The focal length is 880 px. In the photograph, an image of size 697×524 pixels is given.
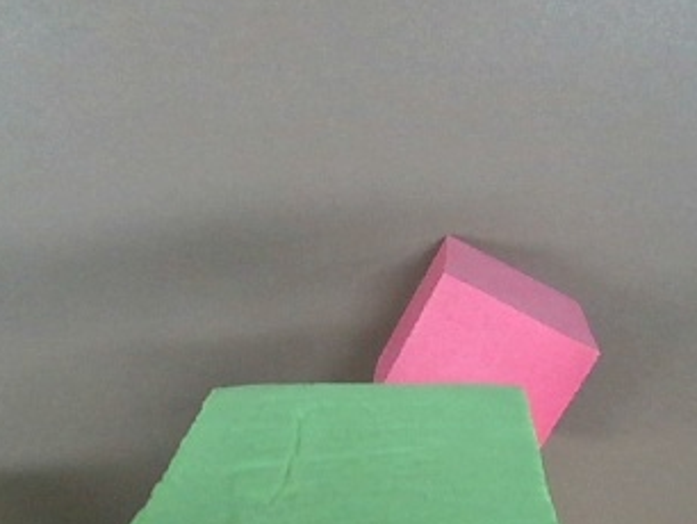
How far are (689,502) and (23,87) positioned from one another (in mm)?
315

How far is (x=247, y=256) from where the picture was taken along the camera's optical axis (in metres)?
0.357

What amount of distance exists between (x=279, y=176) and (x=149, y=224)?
0.185 ft

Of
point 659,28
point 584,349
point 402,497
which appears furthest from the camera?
point 659,28

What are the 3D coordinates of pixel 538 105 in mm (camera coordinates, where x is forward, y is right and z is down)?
(328, 72, -59)

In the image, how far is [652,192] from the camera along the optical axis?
0.329 m

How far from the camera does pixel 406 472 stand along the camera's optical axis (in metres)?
0.134

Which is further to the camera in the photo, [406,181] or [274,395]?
[406,181]

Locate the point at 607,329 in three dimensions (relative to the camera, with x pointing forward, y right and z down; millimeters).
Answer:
(343, 103, 27)

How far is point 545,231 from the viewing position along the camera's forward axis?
1.109ft

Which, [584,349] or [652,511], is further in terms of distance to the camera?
[652,511]

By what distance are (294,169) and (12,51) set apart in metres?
0.119

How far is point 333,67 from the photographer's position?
0.336 metres

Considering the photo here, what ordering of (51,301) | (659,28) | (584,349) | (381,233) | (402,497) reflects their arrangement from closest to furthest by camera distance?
(402,497) < (584,349) < (659,28) < (381,233) < (51,301)

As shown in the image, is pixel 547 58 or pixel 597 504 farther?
pixel 597 504

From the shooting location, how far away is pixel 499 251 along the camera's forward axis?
342mm

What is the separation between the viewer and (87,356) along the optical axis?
37.6 centimetres

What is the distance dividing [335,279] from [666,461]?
0.506ft

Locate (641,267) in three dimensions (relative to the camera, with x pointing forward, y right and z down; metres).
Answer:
(0.336, 0.115, 0.002)

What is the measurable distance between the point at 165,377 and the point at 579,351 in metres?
0.175

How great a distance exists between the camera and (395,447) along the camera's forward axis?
0.143 meters

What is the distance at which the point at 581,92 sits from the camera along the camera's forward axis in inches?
12.78

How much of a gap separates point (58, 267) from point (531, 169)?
194 millimetres
